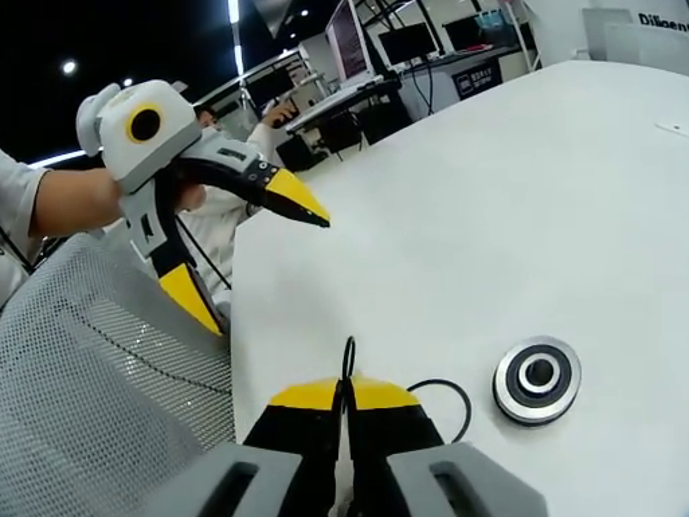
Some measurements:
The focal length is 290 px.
The camera is separated from point (336, 277) by 251 mm.
The camera is separated from the wheel seen at (537, 379) by 93 mm.
The camera is separated from point (340, 352) by 183 mm.
The camera is separated from point (343, 136) by 3177 mm.
The camera is separated from point (545, 74) by 504 mm.
The camera is separated from point (564, 122) by 276 mm.
Seen from the camera, point (422, 331) lies at a depth of 167 mm.
